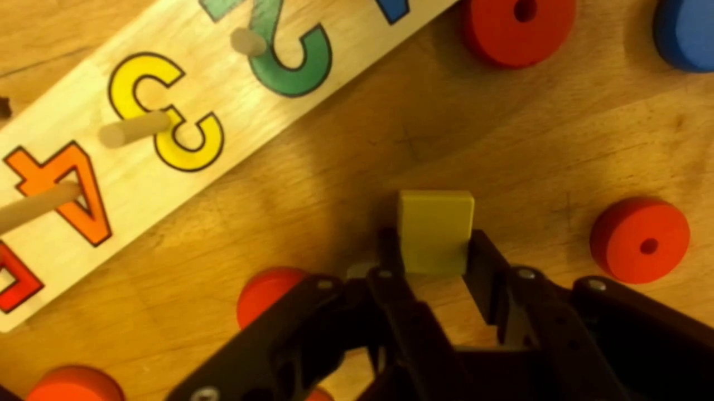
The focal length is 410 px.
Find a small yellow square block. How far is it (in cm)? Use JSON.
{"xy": [435, 227], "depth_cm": 15.4}
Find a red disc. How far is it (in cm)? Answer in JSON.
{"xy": [274, 282], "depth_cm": 16.7}
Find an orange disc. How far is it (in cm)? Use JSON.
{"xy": [640, 229], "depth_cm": 16.4}
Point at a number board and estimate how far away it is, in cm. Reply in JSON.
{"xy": [167, 67], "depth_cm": 13.2}
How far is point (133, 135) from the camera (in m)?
0.116
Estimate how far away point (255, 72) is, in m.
0.134
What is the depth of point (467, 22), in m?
0.137
